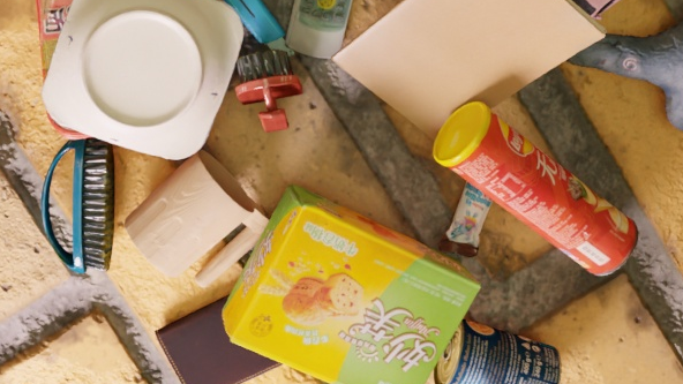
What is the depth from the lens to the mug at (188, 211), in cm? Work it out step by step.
Edge pixels: (151, 265), (240, 184)
True span across the view ≈ 12.0 cm
Apparent span = √((240 − 151)² + (265 − 184)²) = 120 px
Focal length ≈ 1060 px
Distance = focal length × true span ÷ apparent span = 1060 × 12.0 ÷ 120 = 106.0 cm
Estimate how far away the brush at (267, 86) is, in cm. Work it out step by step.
Edge pixels: (268, 45), (268, 131)
True span across the view ≈ 8.2 cm
Apparent span = 131 − 45 = 86 px
Distance = focal length × true span ÷ apparent span = 1060 × 8.2 ÷ 86 = 101.1 cm
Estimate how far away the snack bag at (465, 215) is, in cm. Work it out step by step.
Edge pixels: (480, 190), (452, 254)
True span across the view ≈ 7.1 cm
Apparent span = √((480 − 452)² + (254 − 190)²) = 70 px
Distance = focal length × true span ÷ apparent span = 1060 × 7.1 ÷ 70 = 107.5 cm
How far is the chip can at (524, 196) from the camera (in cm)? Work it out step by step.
Edge pixels: (445, 122), (624, 262)
True span across the view ≈ 22.3 cm
Apparent span = √((624 − 445)² + (262 − 122)²) = 227 px
Distance = focal length × true span ÷ apparent span = 1060 × 22.3 ÷ 227 = 104.1 cm
